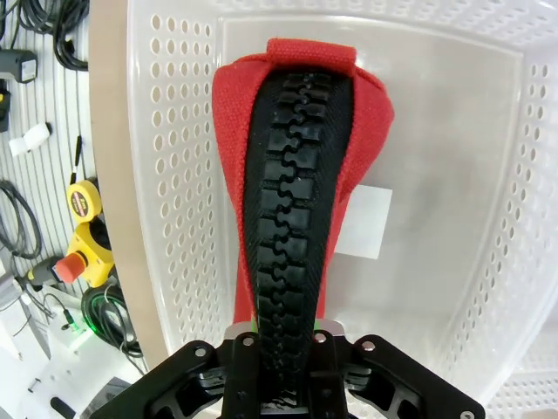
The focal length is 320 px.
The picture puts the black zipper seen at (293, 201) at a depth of 2.9 inches.
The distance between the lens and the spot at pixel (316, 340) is 4.0 inches.
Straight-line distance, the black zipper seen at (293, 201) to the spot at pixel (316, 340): 2.1 inches.
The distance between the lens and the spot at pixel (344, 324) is 9.3 inches.
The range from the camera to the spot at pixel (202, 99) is 6.7 inches.
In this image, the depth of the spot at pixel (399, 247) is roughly 7.9 inches.
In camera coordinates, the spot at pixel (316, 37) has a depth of 6.4 inches.
